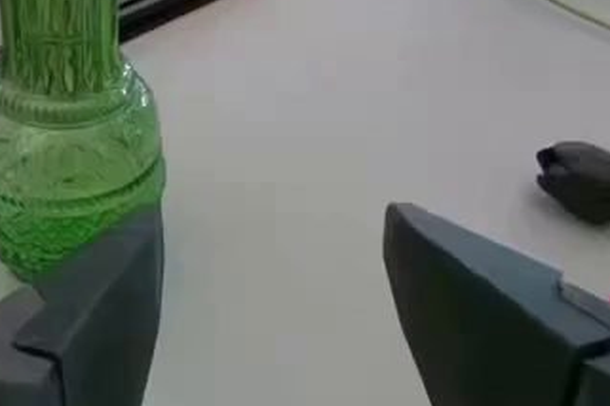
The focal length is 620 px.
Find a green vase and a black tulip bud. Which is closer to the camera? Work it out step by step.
Green vase: at (59, 154), depth ≈ 19.4 cm
Black tulip bud: at (588, 179), depth ≈ 29.3 cm
Comparison: 19.4 < 29.3
Answer: green vase
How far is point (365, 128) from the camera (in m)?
0.35
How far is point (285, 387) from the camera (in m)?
0.22
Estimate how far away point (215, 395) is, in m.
0.21
